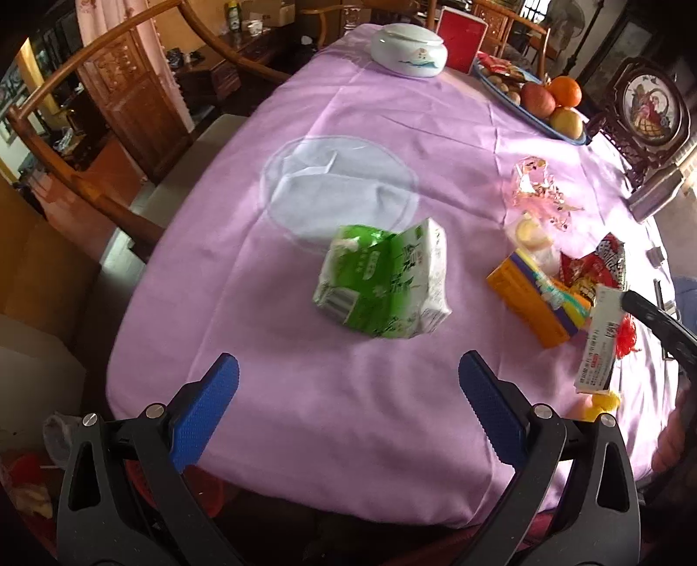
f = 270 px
point column 256, row 361 depth value: 18.6 centimetres.
point column 199, row 77 depth value: 103.2 centimetres.
point column 221, row 269 depth value: 20.9 centimetres.
point column 424, row 409 depth value: 18.5 centimetres.
point column 384, row 217 depth value: 24.6 centimetres.
point column 234, row 420 depth value: 16.6 centimetres.
point column 297, row 458 depth estimate: 16.0 centimetres.
